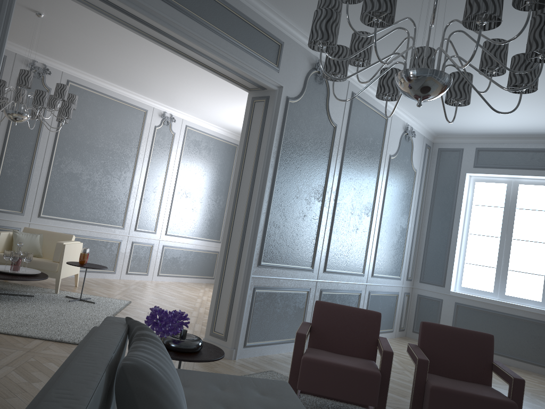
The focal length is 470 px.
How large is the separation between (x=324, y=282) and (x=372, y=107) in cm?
195

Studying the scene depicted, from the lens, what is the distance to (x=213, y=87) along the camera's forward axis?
601 cm

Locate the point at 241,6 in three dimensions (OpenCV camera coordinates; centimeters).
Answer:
(-23, -140, 348)

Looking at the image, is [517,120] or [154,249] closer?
[517,120]

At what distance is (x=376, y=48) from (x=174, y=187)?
20.9 feet

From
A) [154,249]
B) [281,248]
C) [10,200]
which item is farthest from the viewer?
[154,249]

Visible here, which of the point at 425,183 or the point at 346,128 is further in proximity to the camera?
the point at 425,183

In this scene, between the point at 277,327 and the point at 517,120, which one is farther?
the point at 517,120

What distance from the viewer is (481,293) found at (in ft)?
19.6

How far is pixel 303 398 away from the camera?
3029 millimetres

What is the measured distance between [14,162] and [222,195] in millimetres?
3602

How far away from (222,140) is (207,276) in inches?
96.0

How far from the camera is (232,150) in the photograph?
867 centimetres

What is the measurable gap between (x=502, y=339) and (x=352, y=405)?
3.37 metres

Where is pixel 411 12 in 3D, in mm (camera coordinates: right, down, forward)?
(994, -1317, 3383)

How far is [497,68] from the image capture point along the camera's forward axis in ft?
7.36

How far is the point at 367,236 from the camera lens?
5.26m

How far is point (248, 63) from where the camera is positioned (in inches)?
141

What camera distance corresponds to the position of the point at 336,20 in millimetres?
1894

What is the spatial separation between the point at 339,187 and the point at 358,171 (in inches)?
16.6

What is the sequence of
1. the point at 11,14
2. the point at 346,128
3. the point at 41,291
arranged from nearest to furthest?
1. the point at 11,14
2. the point at 346,128
3. the point at 41,291

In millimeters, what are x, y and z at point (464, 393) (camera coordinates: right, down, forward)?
(1015, 1045, 2497)

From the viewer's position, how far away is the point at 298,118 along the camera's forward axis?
412cm
